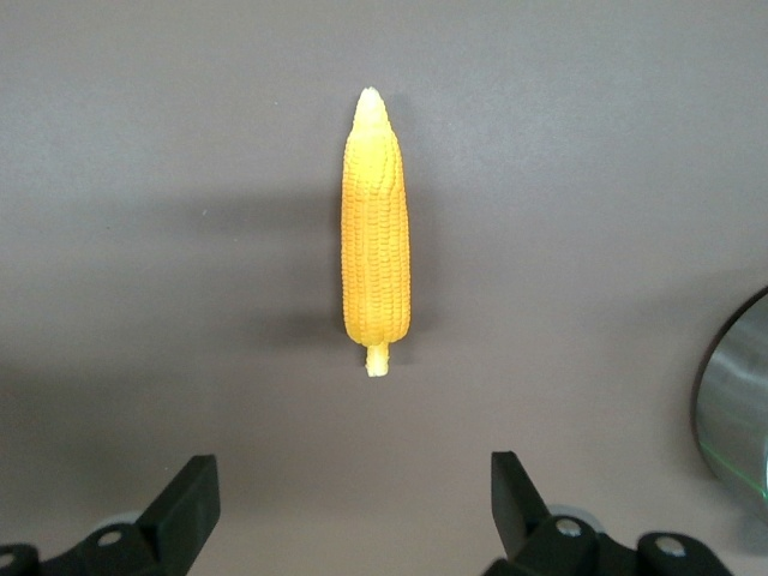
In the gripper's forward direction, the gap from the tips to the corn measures 16.7 cm.
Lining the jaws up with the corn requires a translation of 0.4 cm right and 9.4 cm up.
